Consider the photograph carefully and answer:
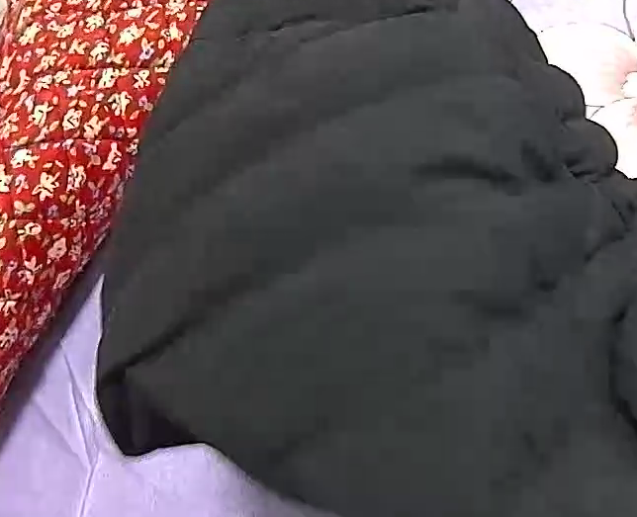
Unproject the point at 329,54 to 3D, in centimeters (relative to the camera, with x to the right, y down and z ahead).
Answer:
(0.0, -3.7, 10.8)

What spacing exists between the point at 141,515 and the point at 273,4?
9.04 inches

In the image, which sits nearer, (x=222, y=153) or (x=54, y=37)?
(x=222, y=153)

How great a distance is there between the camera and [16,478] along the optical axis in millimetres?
296

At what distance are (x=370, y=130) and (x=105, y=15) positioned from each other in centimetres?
26.7

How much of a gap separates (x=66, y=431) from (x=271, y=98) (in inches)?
10.15

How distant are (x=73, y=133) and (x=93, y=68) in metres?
0.04

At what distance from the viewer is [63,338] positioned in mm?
327

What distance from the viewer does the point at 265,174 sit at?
0.10m

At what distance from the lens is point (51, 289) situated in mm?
294

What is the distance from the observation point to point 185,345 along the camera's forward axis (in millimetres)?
96

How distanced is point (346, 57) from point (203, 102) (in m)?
0.03

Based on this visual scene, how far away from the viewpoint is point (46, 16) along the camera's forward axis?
28.9 cm

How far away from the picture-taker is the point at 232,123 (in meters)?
0.10

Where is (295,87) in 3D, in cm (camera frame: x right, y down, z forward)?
(-0.5, -3.0, 10.5)

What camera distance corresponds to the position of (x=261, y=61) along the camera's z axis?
11.2cm

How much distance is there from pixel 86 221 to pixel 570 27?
285mm

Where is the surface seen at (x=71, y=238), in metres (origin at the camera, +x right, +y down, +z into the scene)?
(-0.127, -0.016, 0.297)

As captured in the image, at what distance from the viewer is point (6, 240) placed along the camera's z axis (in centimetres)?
26.8
